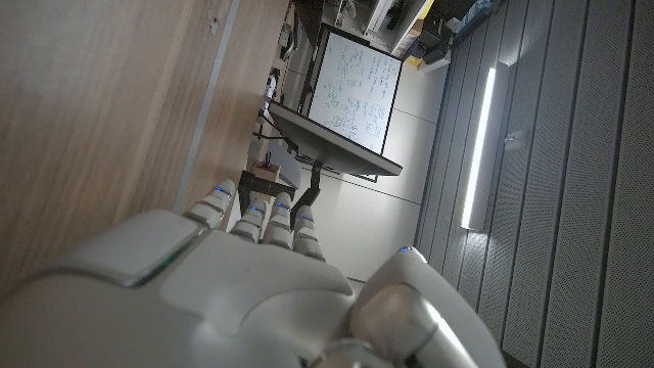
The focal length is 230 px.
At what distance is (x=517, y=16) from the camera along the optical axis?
6.402 feet

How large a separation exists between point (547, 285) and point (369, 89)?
6.416 feet

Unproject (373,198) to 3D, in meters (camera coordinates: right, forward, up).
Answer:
(0.546, 2.426, -0.092)

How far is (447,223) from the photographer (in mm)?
2090

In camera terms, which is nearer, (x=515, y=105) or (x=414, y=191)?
(x=515, y=105)

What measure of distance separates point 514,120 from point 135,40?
226.7 centimetres

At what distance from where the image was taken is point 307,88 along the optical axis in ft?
7.494

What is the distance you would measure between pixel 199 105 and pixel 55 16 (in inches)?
5.70

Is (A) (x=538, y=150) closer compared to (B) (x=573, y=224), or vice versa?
(B) (x=573, y=224)

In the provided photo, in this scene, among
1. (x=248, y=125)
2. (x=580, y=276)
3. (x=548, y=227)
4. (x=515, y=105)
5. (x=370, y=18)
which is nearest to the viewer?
(x=248, y=125)

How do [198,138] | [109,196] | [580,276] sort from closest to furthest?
[109,196] < [198,138] < [580,276]

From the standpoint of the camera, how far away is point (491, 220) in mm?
1691

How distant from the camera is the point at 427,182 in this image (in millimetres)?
2516

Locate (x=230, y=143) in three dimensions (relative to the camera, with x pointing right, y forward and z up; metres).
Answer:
(-0.153, 0.375, 0.070)

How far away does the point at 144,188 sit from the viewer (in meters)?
0.187

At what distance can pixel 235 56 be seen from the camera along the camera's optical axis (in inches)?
12.03

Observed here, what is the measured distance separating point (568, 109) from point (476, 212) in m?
0.779

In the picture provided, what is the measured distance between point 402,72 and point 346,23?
78.9 centimetres

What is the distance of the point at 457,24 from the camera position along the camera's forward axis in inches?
89.99

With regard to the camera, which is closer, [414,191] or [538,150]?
[538,150]

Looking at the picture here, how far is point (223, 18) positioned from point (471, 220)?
1986 mm

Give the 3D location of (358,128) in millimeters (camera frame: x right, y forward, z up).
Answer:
(359, 2280, 571)

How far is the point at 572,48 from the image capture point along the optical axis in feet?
4.803
